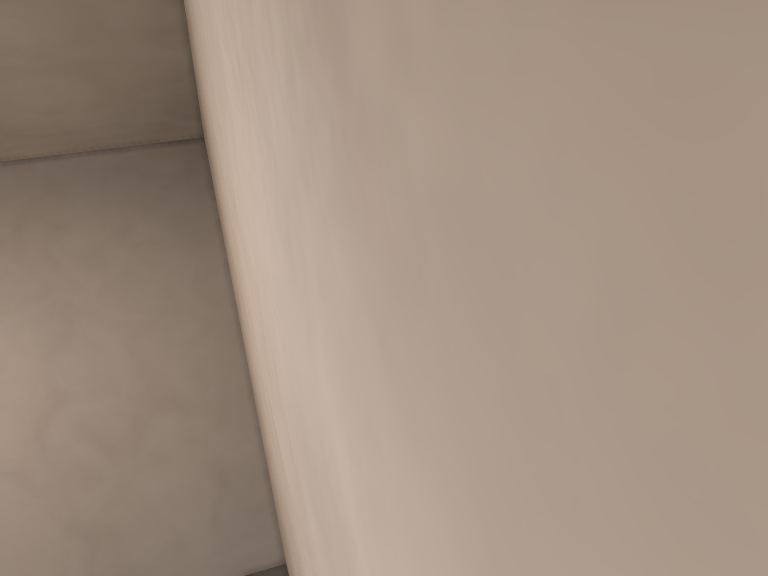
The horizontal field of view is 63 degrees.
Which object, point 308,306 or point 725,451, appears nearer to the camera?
point 725,451

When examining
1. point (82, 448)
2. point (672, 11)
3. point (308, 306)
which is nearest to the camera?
point (672, 11)

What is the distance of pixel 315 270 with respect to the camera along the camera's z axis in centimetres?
42.4

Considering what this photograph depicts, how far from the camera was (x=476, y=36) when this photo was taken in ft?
0.439

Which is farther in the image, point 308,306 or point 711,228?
point 308,306

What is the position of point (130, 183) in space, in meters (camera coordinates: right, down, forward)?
(-1.728, -0.712, 4.267)

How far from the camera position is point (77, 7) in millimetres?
2596

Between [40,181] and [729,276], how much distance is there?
15.502ft

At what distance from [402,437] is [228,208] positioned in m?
1.867

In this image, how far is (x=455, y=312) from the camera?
177 millimetres

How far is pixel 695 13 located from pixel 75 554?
4695 millimetres

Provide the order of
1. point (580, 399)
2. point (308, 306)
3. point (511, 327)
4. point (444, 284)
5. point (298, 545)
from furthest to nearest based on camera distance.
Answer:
point (298, 545), point (308, 306), point (444, 284), point (511, 327), point (580, 399)

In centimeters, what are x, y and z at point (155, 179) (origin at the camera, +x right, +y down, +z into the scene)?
(-157.3, -74.7, 430.7)

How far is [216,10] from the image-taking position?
0.881 metres

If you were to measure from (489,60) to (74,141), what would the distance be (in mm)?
4457

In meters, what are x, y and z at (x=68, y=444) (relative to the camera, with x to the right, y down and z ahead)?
(-2.026, 1.005, 4.018)

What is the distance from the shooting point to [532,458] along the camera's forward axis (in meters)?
0.146

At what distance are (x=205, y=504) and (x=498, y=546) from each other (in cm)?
439.3

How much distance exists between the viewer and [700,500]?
0.303 feet

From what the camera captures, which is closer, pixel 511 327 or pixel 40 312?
pixel 511 327

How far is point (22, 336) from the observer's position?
4020 mm

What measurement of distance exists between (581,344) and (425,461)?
137 mm

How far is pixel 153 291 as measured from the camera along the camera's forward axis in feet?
13.880
